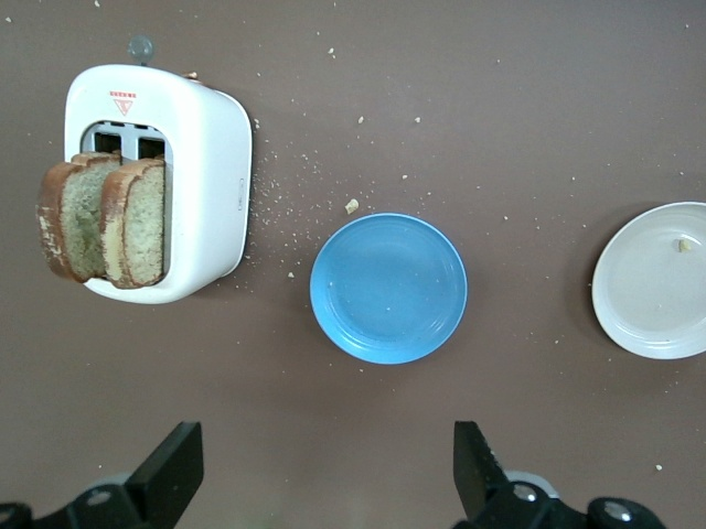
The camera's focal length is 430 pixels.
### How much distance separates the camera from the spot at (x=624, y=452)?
59.4 cm

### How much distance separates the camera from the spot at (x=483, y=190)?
52.9 cm

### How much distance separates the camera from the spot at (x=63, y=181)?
33.0 cm

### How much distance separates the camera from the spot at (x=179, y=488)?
13.1 cm

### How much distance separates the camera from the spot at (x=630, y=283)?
53.4 cm

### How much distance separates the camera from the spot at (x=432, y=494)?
63.1 cm

